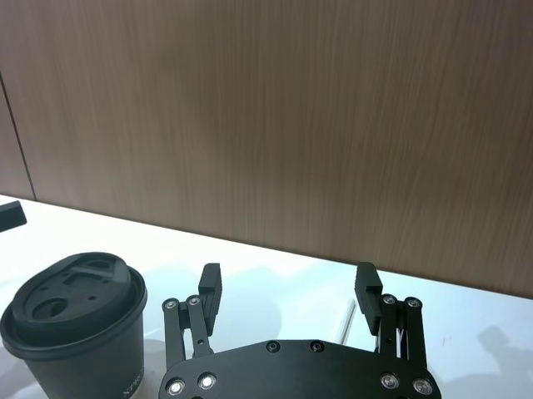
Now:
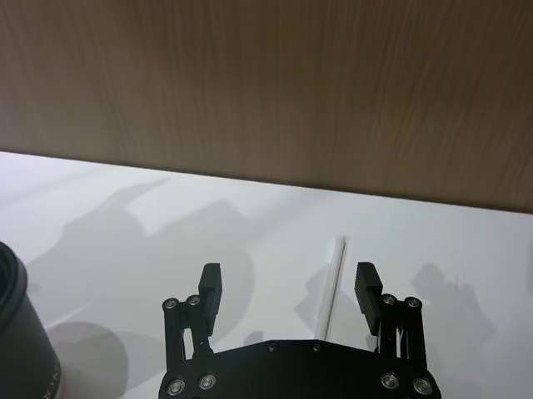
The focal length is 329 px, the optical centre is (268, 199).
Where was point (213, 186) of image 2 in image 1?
[254, 253]
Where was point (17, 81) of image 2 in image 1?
[122, 166]
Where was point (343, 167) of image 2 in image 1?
[357, 245]
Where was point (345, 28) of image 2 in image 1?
[357, 148]
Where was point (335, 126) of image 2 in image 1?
[351, 214]
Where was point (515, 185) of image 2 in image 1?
[499, 270]
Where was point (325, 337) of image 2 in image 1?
hidden
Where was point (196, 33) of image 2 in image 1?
[254, 144]
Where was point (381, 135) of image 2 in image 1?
[386, 223]
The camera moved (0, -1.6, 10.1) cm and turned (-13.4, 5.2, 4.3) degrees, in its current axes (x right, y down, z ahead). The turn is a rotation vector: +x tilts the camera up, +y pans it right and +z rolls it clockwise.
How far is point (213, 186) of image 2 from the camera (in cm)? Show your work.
Same point in image 1: (254, 253)
Lens distortion: small
Corrected for the turn = (254, 253) rotated by (13.4, -5.2, -4.3) degrees = (225, 178)
Parallax in x = 225 - 213 = 12 px
Pixels from centre = 225 - 268 = -43 px
Depth = (focal length * move right - pixels from centre * move ahead) / parallax = (329 * 0 - (-43) * 10.1) / 12 = (0 - (-434.3)) / 12 = 434.3 / 12 = 36.2 cm
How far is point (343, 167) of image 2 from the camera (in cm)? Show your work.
Same point in image 1: (357, 245)
Lens distortion: small
Corrected for the turn = (357, 245) rotated by (13.4, -5.2, -4.3) degrees = (326, 162)
Parallax in x = 326 - 343 = -17 px
Pixels from centre = 326 - 268 = 58 px
Depth = (focal length * move right - pixels from centre * move ahead) / parallax = (329 * 0 - 58 * 10.1) / (-17) = (0 - 585.8) / (-17) = -585.8 / (-17) = 34.5 cm
